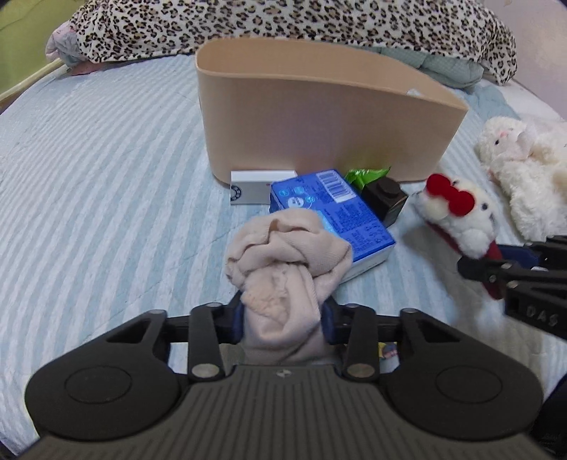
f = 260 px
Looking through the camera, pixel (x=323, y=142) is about 22.2 centimeters away.
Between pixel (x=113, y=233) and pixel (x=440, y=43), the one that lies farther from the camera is pixel (x=440, y=43).
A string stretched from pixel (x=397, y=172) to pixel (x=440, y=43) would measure 62.0 centimeters.
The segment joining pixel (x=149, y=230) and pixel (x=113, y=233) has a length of 3.8 centimeters.
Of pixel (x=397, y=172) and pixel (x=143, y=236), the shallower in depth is pixel (x=143, y=236).
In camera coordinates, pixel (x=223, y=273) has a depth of 20.1 centimeters.
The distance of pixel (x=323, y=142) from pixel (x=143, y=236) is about 18.1 centimeters.
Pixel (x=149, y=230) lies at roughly 21.8 centimeters from the camera.
